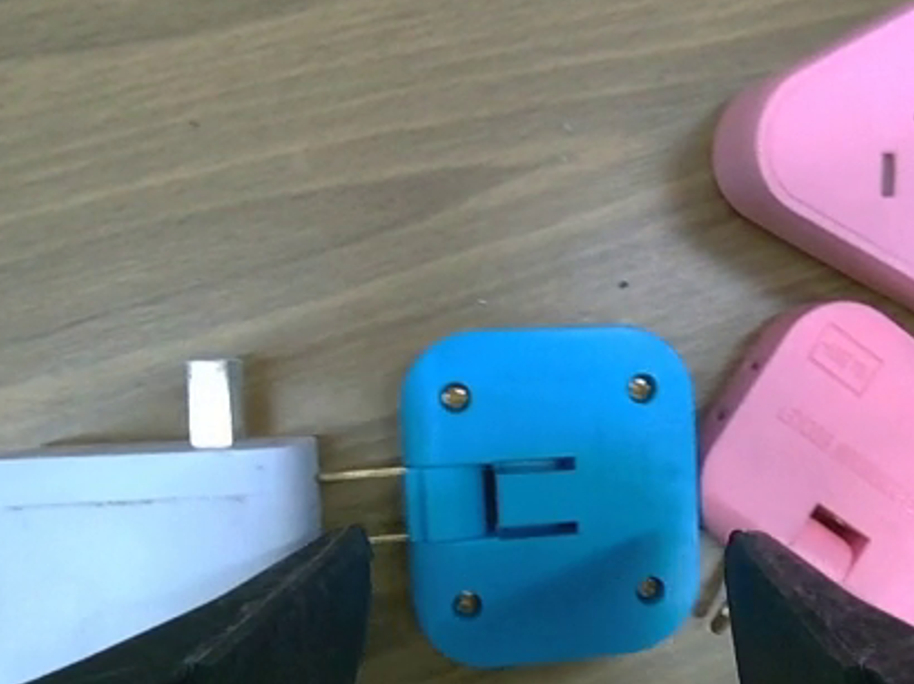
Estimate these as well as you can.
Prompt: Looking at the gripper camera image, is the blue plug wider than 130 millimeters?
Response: Nope

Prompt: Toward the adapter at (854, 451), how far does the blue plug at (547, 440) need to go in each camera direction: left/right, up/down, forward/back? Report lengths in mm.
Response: Right 62 millimeters, down 2 millimeters and forward 12 millimeters

